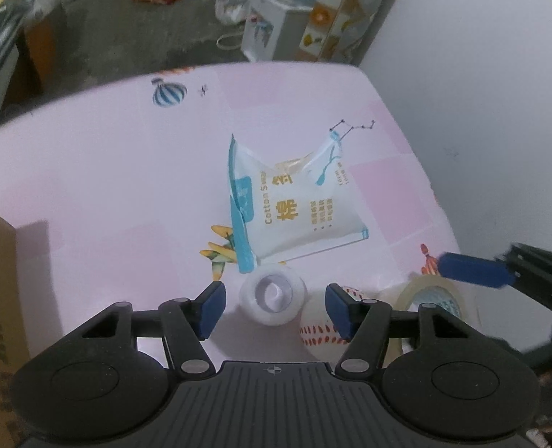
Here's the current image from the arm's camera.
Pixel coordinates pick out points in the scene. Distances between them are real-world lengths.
### Next, the distance between the spot at pixel <170, 12> and the spot at pixel <250, 222>. Reply in plain English.
That's roughly 164.3 centimeters.

### Next, the distance between the spot at pixel <160, 251> and the spot at pixel <456, 308>. Reply in plain English.
That's roughly 26.1 centimeters.

### Next, the distance between the spot at pixel <55, 308> and the spot at pixel <151, 242>. Reply in plain English.
That's roughly 10.8 centimeters.

### Of the spot at pixel <250, 222> and the spot at pixel <170, 12>, which has the smaller depth? Reply in plain English.
The nearer one is the spot at pixel <250, 222>.

### How far off is the spot at pixel <55, 308> from whoever took this picture? Reply in plain English.
The camera is 16.2 centimeters from the spot at pixel <55, 308>.

